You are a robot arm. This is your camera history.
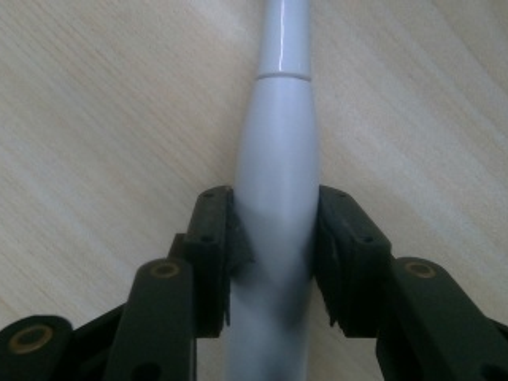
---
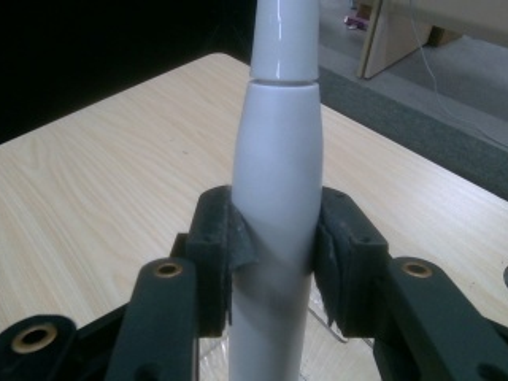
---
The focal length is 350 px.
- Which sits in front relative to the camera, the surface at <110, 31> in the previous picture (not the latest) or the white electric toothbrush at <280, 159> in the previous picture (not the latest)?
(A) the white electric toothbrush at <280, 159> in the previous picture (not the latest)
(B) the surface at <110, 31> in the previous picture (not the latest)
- (A) the white electric toothbrush at <280, 159> in the previous picture (not the latest)
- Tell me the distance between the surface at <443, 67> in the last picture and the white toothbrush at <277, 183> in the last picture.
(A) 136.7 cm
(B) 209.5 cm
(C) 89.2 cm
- (B) 209.5 cm
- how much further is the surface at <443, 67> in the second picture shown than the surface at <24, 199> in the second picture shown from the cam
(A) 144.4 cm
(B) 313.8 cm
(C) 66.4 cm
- (A) 144.4 cm
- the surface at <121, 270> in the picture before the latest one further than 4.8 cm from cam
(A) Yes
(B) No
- (A) Yes
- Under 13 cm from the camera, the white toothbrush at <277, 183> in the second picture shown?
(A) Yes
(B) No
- (A) Yes
